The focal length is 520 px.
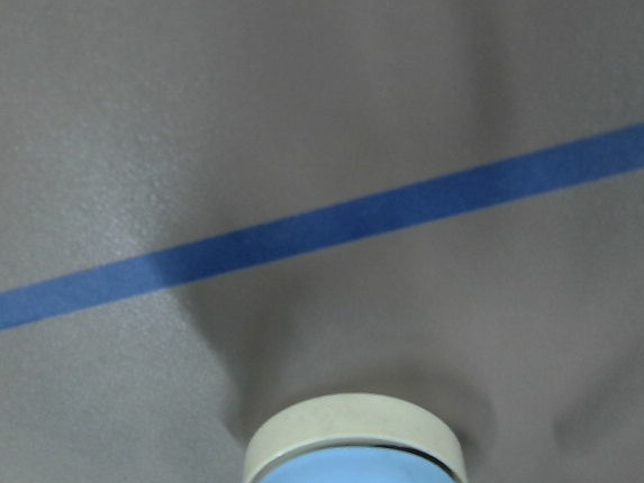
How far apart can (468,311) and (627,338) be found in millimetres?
49

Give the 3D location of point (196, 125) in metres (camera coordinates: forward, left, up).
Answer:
(0.119, 0.029, 0.026)

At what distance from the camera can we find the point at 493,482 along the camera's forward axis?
18.5cm

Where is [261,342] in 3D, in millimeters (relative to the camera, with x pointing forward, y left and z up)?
(152, 18, -29)

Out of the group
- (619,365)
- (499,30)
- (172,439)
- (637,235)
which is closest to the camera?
(499,30)

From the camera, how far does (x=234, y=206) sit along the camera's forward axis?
0.425 feet

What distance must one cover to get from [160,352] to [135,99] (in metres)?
0.08

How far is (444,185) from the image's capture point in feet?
0.41

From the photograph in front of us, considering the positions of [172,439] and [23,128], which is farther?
[172,439]

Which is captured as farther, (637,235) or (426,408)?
(426,408)

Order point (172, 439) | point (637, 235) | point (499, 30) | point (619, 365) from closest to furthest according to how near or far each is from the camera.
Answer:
point (499, 30), point (637, 235), point (619, 365), point (172, 439)

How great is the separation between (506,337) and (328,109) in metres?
0.08

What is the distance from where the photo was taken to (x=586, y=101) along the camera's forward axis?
0.12 meters

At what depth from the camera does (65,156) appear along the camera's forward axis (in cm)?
12.3

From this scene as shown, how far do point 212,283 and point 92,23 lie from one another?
0.224ft

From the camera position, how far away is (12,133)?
120 millimetres

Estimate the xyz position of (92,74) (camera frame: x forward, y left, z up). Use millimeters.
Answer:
(113, 49, 36)

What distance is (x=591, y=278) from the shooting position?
13.9 cm

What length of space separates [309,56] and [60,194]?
2.74 inches

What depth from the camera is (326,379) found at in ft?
0.52

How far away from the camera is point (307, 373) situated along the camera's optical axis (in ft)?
0.52

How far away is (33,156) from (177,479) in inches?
4.84

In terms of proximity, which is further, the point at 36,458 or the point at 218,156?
the point at 36,458
